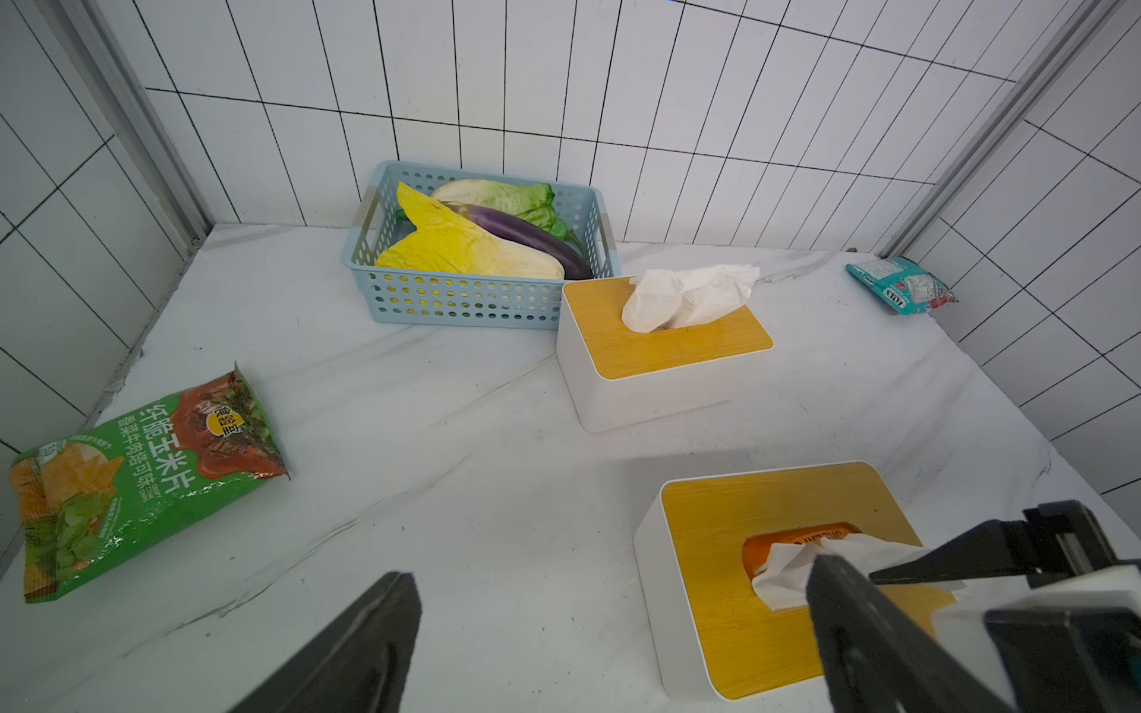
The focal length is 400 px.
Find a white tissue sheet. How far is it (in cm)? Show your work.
Pixel: (679, 298)
Opposite edges: (627, 302), (749, 294)
Apparent span = √((749 - 627)² + (302 - 294)²) = 122 px
True span ≈ 12.0 cm
Distance from the camera = focal length · true span / apparent span = 400 · 12.0 / 122 = 39.3 cm
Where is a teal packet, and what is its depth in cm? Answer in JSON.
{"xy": [905, 286], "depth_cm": 68.4}
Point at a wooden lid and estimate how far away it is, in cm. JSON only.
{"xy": [627, 352], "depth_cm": 38.2}
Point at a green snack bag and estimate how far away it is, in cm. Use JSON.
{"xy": [128, 481], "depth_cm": 28.7}
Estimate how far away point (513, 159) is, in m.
0.557
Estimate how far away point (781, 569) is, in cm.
26.3
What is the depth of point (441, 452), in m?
0.383
